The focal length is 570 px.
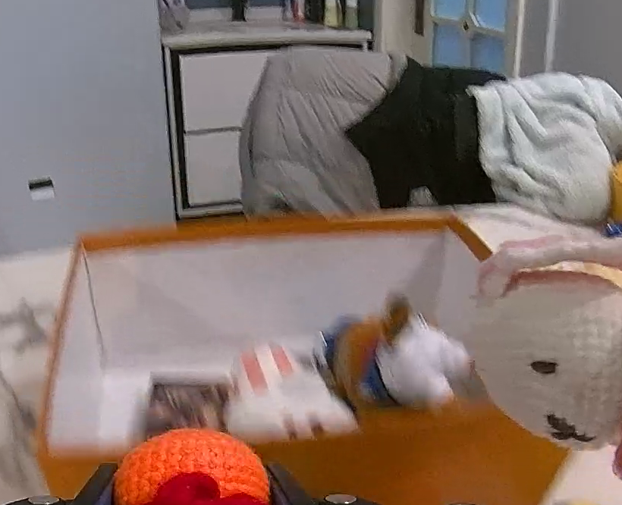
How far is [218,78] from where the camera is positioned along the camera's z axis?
1.780 meters

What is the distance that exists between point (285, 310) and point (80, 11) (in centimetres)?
144.2

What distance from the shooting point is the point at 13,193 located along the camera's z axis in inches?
64.25

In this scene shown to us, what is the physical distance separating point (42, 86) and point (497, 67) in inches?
51.93

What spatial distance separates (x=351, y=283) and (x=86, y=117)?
4.822 ft

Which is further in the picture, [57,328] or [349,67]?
[349,67]

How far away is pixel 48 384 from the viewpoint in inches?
9.23

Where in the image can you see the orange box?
(295, 471)

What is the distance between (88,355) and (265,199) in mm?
680

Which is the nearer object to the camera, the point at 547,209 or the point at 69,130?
the point at 547,209

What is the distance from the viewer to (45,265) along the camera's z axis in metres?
0.531

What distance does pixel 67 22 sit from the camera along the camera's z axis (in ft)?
4.812

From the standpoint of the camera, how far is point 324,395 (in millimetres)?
299

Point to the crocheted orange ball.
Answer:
[193,478]

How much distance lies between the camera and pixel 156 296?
389 mm

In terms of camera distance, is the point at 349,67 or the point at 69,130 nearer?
the point at 349,67

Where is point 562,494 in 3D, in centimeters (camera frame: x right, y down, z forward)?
(17.3, 14.8, 32.3)

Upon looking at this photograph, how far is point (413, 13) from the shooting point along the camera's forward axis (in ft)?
5.977

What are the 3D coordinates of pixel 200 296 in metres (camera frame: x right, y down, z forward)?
(-0.079, 0.031, 0.398)
